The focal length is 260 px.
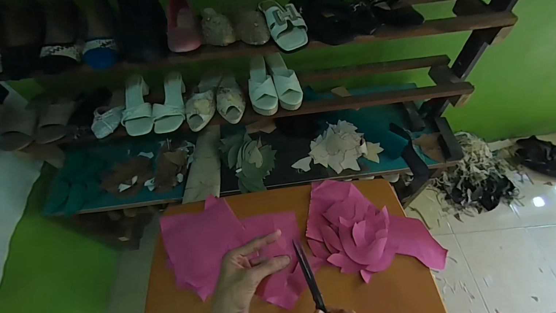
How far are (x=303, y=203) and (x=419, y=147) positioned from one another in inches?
21.48

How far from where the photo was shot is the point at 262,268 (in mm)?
388

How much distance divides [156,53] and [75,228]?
88.8 centimetres

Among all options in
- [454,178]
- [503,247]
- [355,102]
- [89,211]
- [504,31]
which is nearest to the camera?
[504,31]

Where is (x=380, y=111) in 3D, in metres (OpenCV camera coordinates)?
(0.440, -0.194, 1.115)

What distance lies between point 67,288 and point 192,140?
2.452ft

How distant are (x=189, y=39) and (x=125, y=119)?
0.336 m

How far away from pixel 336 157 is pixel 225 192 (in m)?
0.434

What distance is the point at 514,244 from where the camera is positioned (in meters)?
1.338

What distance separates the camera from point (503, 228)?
1.386 meters

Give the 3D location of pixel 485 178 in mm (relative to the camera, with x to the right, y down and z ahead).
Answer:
(1176, 125, 1472)

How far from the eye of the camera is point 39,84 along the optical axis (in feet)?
3.178

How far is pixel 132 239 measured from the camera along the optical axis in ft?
4.330

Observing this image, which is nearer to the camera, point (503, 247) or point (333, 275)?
point (333, 275)

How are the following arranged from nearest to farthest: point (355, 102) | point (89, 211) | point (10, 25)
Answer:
point (10, 25) < point (89, 211) < point (355, 102)

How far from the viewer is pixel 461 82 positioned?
884 millimetres

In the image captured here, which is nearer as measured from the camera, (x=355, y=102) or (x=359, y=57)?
(x=359, y=57)

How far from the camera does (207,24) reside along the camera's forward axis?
0.615 meters

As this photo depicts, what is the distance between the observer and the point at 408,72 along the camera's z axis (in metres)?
1.195

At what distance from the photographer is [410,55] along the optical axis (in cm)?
105.6

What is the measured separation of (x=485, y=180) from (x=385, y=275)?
120.1 cm

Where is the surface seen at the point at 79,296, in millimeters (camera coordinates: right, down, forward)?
(-812, 570, 1059)

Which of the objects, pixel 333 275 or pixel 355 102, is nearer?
pixel 333 275
